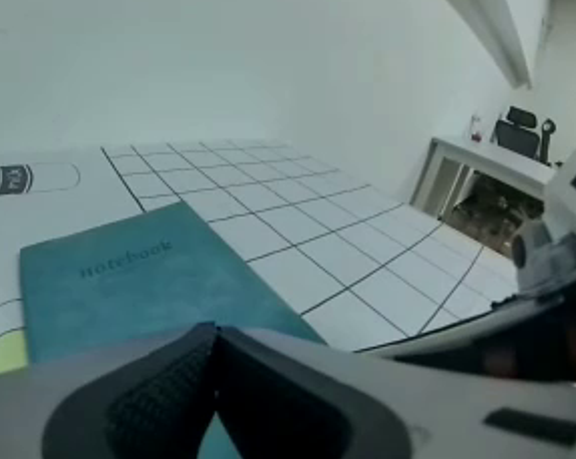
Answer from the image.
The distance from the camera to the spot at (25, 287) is 15.8 centimetres.
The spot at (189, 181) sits 37.9 centimetres from the camera.
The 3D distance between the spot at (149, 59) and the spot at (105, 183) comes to 22.3 centimetres.
